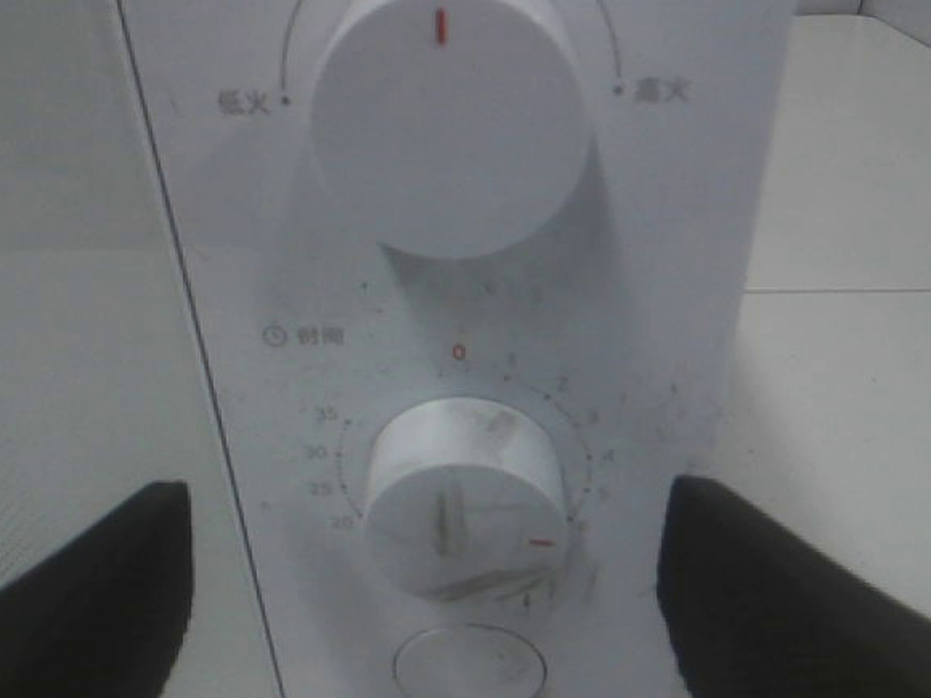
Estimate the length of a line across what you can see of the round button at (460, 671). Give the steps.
Actual span: about 3.5 cm
Endpoints: (394, 671), (544, 671)
Apparent span = 544 - 394 = 150 px
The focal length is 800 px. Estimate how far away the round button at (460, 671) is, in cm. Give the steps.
Depth = focal length * actual span / apparent span = 800 * 3.5 / 150 = 18.7 cm
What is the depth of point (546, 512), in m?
0.140
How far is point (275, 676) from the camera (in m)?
0.197
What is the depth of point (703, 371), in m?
0.142
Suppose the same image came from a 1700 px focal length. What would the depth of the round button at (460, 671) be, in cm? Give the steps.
Depth = focal length * actual span / apparent span = 1700 * 3.5 / 150 = 39.7 cm
